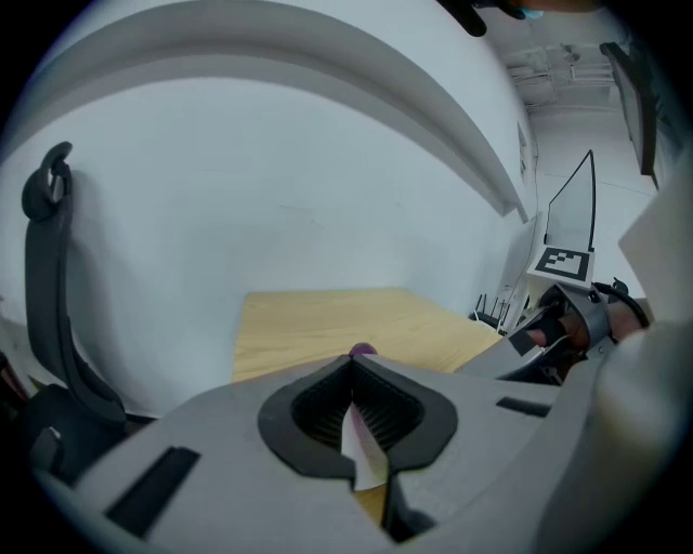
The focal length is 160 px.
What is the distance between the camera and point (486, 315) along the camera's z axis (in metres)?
1.321

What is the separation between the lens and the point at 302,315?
1.197ft

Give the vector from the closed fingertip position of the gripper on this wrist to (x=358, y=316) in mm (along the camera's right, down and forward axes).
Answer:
(20, 46, 289)

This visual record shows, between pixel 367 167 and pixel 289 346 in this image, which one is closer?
pixel 289 346

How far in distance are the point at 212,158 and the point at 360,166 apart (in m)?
0.425

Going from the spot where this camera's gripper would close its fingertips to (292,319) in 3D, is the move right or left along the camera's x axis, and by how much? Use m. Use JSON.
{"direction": "left", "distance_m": 0.127}

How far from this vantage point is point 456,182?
2.340 ft

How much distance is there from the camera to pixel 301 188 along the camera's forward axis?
417mm

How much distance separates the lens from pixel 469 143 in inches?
23.10

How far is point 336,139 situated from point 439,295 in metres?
0.941

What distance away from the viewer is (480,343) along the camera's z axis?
12.54 inches

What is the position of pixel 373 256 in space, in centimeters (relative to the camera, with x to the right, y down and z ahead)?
(9.3, -7.3, 59.5)

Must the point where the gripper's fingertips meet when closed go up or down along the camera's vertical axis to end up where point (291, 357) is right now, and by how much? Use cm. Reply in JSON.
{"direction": "down", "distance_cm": 7.3}

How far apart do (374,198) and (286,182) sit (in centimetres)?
29.1

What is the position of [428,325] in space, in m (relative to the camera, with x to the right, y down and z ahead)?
(0.210, 0.127, 0.392)

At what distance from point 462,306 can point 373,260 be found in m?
1.067

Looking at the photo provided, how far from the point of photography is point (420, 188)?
610 mm

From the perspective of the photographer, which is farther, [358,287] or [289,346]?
[358,287]

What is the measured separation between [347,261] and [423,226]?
0.407 meters

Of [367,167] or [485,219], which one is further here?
[485,219]

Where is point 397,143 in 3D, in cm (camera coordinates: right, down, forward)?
(18.8, -50.2, 50.0)

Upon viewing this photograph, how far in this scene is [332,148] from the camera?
41.5cm

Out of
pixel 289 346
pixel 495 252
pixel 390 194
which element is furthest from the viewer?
pixel 495 252

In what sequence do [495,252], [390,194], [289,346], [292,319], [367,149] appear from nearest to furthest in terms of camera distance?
[289,346] → [292,319] → [367,149] → [390,194] → [495,252]

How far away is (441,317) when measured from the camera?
445mm

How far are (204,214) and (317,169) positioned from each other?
1.087 ft

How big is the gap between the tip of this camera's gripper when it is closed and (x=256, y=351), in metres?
0.207
